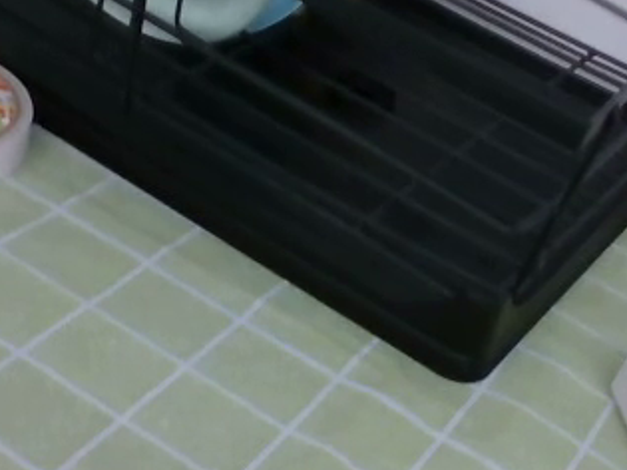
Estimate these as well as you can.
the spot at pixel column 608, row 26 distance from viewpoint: 71.3 centimetres
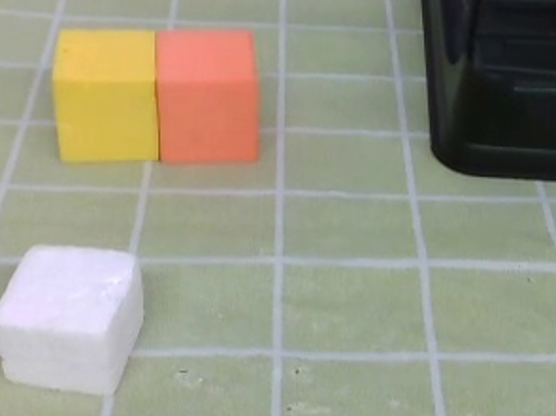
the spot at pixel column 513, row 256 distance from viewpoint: 40.3 centimetres
